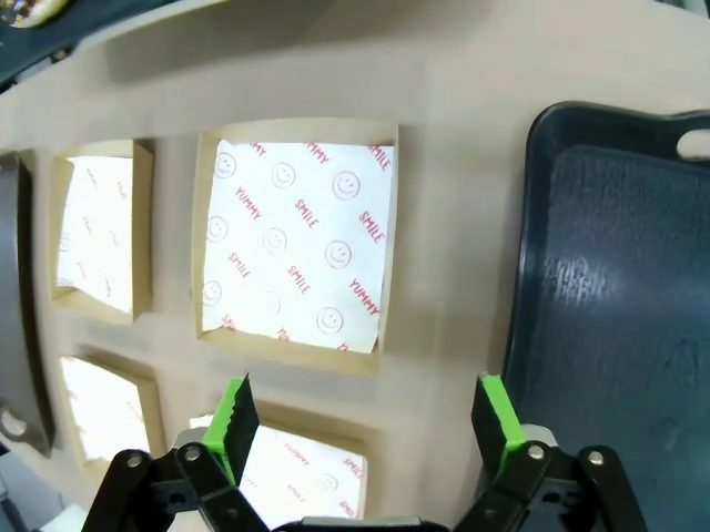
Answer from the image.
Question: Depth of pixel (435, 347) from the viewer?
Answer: 24.8 cm.

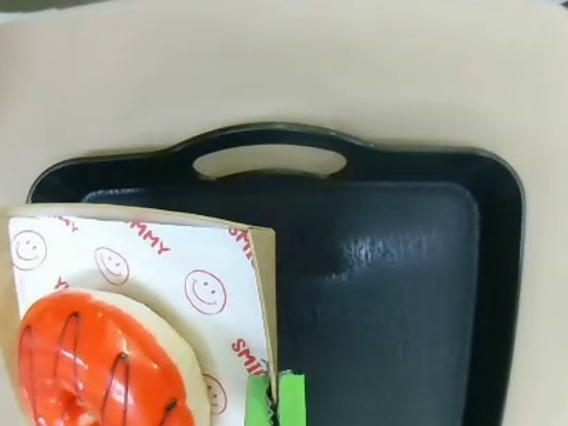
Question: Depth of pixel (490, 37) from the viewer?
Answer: 28.2 cm.

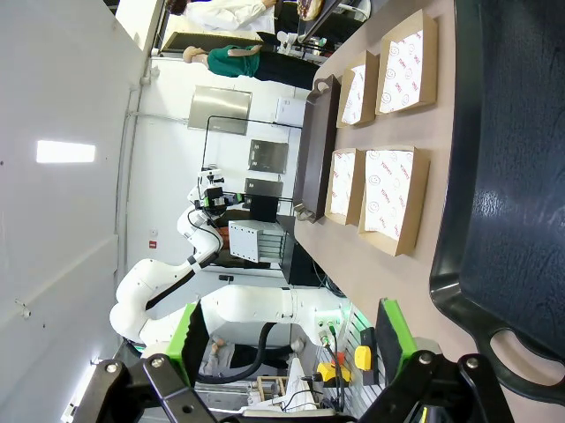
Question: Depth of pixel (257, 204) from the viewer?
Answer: 248.5 cm.

